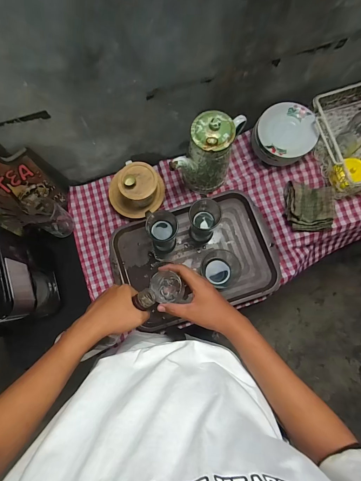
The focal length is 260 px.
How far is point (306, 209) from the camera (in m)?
0.652
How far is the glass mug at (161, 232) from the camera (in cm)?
67.8
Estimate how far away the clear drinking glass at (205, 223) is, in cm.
67.5
